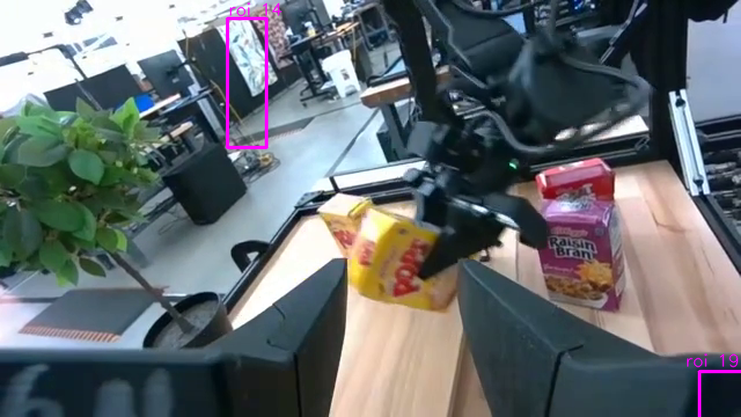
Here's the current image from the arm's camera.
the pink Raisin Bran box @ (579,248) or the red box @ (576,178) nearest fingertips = pink Raisin Bran box
